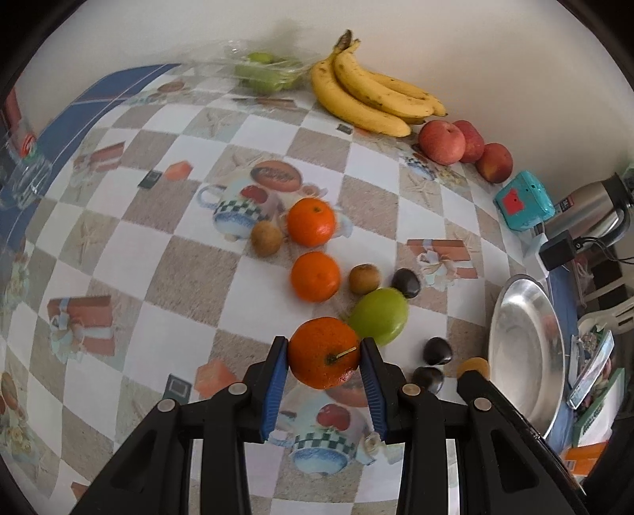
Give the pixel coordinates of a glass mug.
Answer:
[24,174]

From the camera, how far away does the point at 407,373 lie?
187mm

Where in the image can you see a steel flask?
[591, 210]

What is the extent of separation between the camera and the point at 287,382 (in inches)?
6.39

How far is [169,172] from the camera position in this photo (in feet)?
0.638

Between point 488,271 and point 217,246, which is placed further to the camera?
point 488,271

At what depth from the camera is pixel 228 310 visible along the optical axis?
16.9cm

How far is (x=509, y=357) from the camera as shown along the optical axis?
224mm

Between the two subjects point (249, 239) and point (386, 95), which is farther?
point (386, 95)

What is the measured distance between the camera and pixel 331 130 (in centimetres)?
26.7

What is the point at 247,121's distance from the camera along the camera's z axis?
9.44 inches

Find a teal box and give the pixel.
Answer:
[525,206]

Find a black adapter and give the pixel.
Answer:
[559, 250]

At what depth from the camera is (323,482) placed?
13.8 centimetres

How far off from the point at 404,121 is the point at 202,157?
0.285 m

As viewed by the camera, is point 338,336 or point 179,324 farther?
point 179,324

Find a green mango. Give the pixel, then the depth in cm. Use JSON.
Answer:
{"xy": [379, 316], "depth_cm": 16.3}

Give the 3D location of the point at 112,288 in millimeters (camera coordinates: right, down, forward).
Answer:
(-171, 8, 146)

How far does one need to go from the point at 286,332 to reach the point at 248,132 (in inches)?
8.79

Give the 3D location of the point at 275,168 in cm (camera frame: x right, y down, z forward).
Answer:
(-4.6, -11.1, 22.5)

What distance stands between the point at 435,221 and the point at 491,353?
15.8 centimetres

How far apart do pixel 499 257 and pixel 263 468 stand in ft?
1.193
